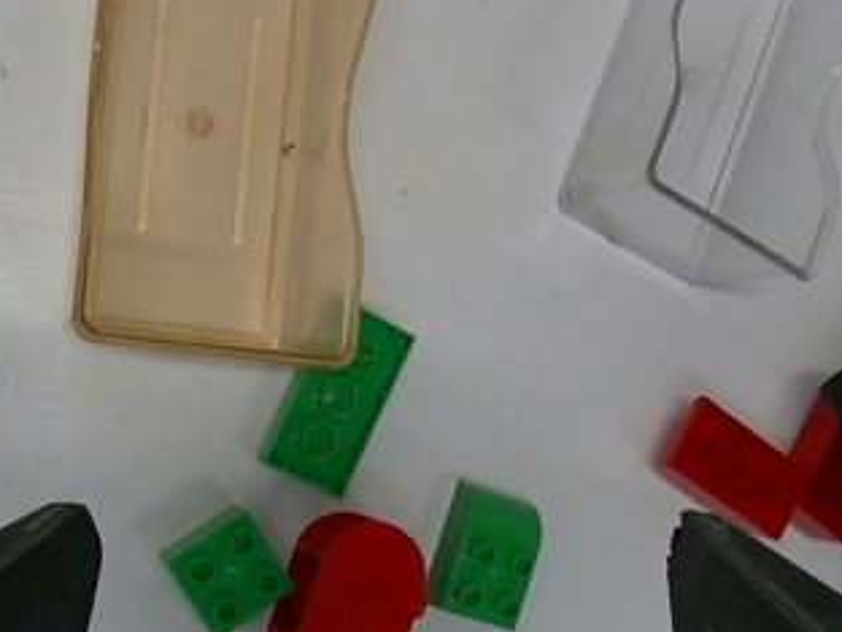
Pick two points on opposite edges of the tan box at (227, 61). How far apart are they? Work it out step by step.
Real span ~ 8.9 cm
Edge pixels: (92, 50), (353, 73)
Apparent span = sqrt((353 - 92)**2 + (73 - 50)**2) = 262 px
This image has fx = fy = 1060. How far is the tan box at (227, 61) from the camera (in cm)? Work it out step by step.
Depth = focal length * real span / apparent span = 1060 * 8.9 / 262 = 36.0 cm
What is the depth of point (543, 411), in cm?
40.9
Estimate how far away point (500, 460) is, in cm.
40.2
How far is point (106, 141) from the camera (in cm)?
34.4
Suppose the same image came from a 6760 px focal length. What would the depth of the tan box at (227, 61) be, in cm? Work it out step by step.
Depth = focal length * real span / apparent span = 6760 * 8.9 / 262 = 229.6 cm
